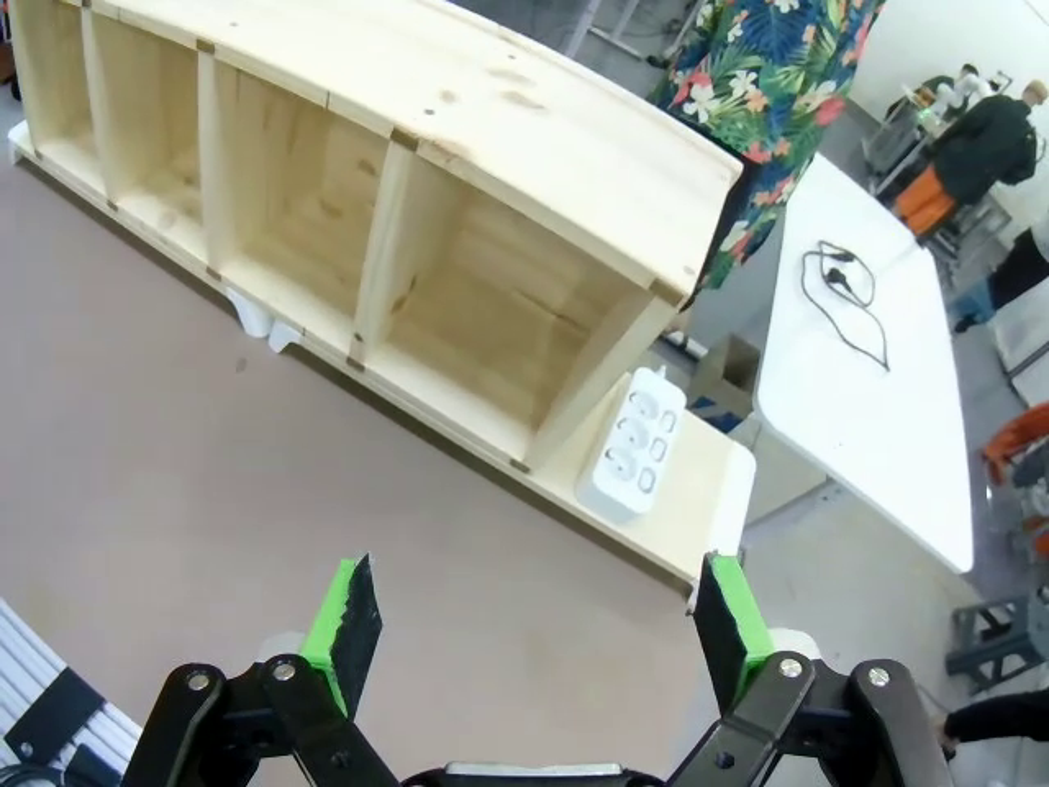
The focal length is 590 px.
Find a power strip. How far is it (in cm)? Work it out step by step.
Location: (641, 451)
Edge pixels: (606, 433), (666, 463)
Apparent size = sqrt((666 - 606)^2 + (463 - 433)^2) = 67 px
True size: about 7.2 cm
Distance from the camera = focal length * true size / apparent size = 590 * 7.2 / 67 = 63.4 cm
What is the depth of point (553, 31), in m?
2.951
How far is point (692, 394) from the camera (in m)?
2.154
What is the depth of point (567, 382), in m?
0.585
